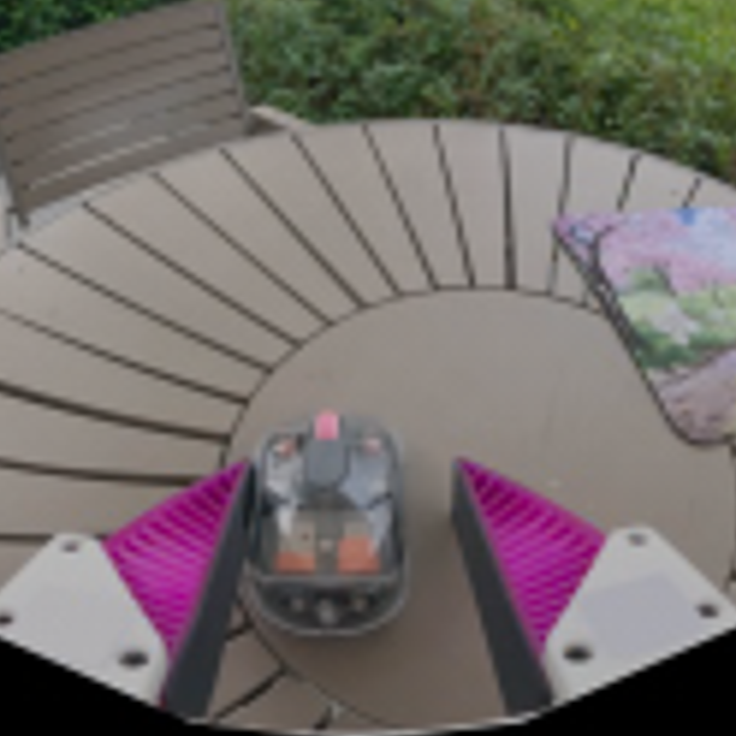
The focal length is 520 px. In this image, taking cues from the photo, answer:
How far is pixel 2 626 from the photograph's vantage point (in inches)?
2.64

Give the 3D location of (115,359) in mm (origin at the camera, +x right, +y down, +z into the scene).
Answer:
(-144, 0, 275)

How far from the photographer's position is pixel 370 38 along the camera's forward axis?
1.986 meters

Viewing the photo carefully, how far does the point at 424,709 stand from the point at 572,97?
1.815m

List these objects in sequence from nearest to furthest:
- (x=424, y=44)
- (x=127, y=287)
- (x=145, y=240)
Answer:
(x=127, y=287) → (x=145, y=240) → (x=424, y=44)

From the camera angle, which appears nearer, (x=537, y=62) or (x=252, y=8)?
(x=537, y=62)

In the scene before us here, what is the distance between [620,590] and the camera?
0.286 feet

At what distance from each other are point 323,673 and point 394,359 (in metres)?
0.165

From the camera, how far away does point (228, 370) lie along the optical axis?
0.272 metres

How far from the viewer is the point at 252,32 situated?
2.038 metres

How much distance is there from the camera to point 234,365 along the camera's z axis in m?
0.275

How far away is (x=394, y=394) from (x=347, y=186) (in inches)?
8.77

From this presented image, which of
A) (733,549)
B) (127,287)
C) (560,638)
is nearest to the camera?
(560,638)

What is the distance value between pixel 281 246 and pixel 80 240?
0.171m

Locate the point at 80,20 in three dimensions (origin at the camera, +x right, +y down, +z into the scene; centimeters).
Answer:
(-179.4, -203.3, 227.6)

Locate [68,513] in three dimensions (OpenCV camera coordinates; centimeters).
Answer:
(-13.7, 7.4, 20.7)

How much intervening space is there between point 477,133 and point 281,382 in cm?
37.1

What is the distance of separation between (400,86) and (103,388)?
2.020 meters

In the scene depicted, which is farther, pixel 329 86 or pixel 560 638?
pixel 329 86

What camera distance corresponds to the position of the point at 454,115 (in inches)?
69.87

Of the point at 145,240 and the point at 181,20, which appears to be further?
the point at 181,20

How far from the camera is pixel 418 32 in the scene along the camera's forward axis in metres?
1.805

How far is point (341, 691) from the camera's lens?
0.162m
